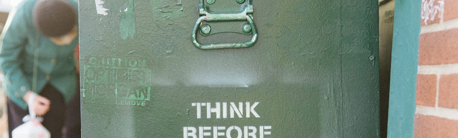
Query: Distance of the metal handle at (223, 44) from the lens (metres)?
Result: The metal handle at (223, 44) sits about 0.849 metres away.
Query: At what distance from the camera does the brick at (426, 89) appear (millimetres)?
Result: About 701 millimetres.
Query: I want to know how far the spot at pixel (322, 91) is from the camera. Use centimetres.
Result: That's 85.9 centimetres.
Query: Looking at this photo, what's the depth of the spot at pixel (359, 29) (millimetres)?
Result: I'd say 854 millimetres.
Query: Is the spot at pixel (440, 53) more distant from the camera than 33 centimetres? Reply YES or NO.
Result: YES
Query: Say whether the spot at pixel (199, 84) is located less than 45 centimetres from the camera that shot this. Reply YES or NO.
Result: NO
